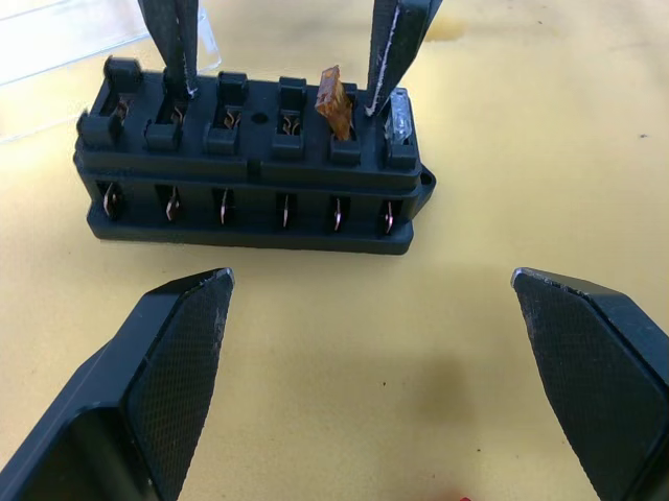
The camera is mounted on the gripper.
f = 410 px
From where the camera sits, does pixel 523,200 lie nearer than pixel 575,295? Answer: No
Which is the more distant of pixel 524,197 and pixel 370,355? Answer: Pixel 524,197
If you measured straight from pixel 524,197 to pixel 575,295 with a ruler, what would you get? Answer: Around 6.8 cm
What's the z-distance of pixel 499,185 from the camera? Answer: Around 13.9 cm
What depth does the camera see pixel 440,400 at? Answer: Around 10.5 cm
How far away does pixel 154,201 sit from the point where this was shot? Answer: Around 11.7 cm
